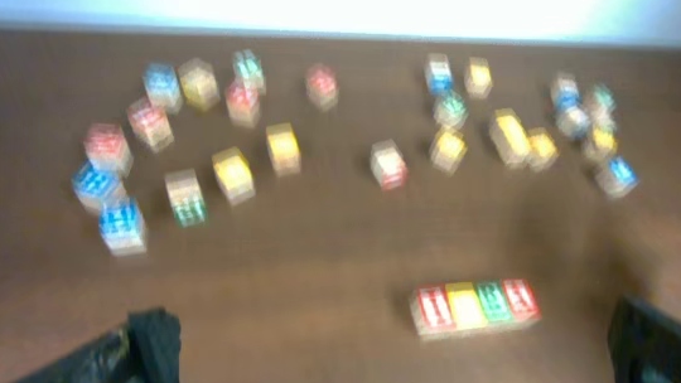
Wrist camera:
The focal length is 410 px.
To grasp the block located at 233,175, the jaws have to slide left.
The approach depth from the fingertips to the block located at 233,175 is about 13in.
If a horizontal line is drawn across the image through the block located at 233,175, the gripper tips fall below it.
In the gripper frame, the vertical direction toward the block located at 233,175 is down.
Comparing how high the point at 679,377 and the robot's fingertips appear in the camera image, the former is lower.
